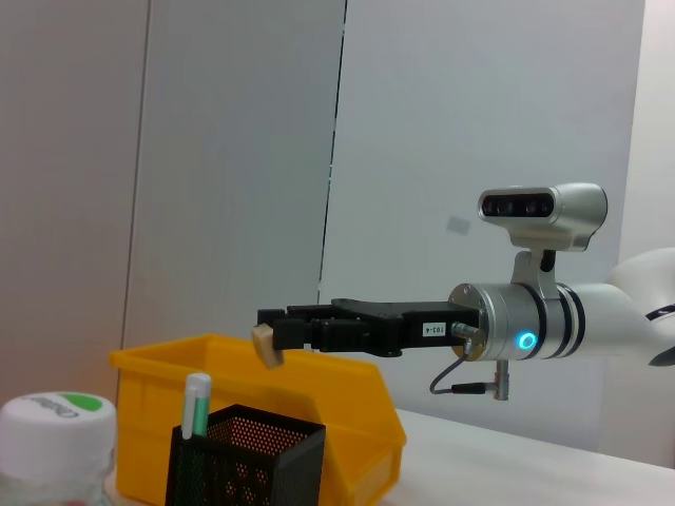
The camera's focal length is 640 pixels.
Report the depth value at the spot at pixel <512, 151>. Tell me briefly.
The spot at pixel <512, 151> sits 86.1 centimeters from the camera.

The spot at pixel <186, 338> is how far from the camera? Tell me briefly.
The distance from the camera to the spot at pixel <186, 338> is 61.2 centimeters.

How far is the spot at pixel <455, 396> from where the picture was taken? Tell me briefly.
The estimated depth of the spot at pixel <455, 396> from the camera is 88.5 centimeters.

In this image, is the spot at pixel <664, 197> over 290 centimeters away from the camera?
no

